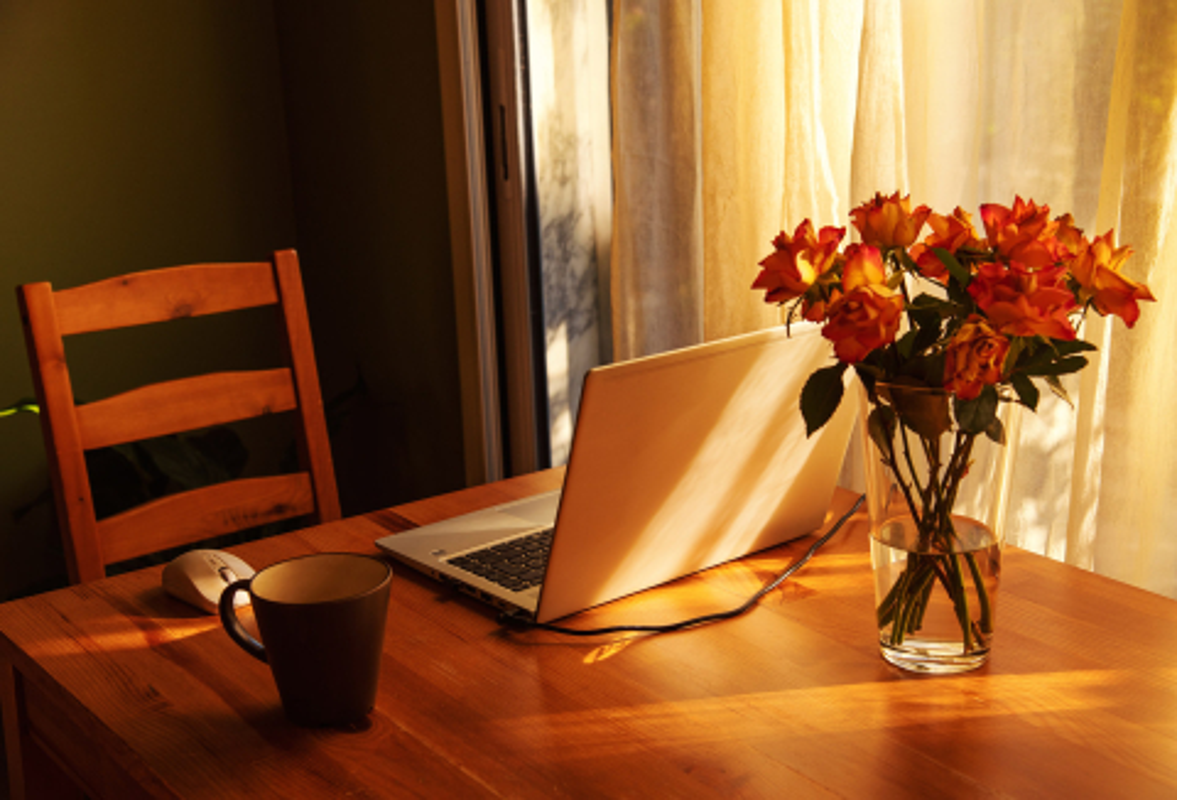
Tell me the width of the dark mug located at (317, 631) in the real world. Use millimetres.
I'd estimate 99 mm.
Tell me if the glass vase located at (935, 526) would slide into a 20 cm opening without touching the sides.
Yes
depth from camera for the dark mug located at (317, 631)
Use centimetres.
Approximately 111.0 cm.
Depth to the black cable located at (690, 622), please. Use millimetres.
1268 mm or so.
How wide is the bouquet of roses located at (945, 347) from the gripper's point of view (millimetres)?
I'd say 297 mm.
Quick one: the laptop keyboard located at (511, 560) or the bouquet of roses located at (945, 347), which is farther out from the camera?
The laptop keyboard lies farther out.
